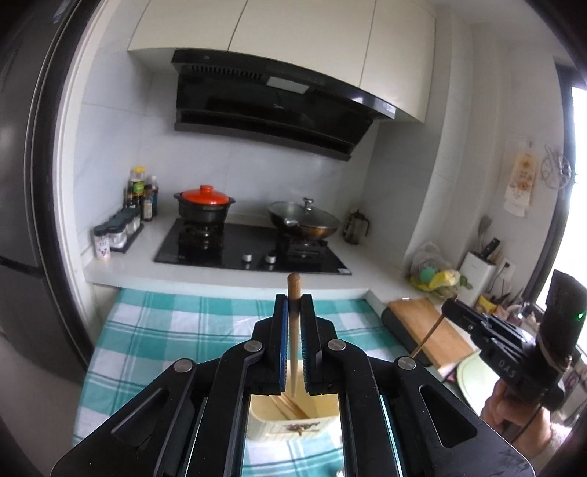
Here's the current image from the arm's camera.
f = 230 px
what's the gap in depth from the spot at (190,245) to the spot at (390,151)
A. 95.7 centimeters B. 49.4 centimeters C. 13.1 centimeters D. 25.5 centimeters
D. 25.5 centimeters
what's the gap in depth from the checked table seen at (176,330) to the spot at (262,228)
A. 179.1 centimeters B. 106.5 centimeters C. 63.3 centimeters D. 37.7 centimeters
C. 63.3 centimeters
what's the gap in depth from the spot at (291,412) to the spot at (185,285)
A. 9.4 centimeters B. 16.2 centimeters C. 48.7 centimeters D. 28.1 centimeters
D. 28.1 centimeters
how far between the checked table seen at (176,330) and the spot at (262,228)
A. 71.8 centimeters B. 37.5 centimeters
A. 71.8 centimeters
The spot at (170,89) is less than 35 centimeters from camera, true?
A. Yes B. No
B. No
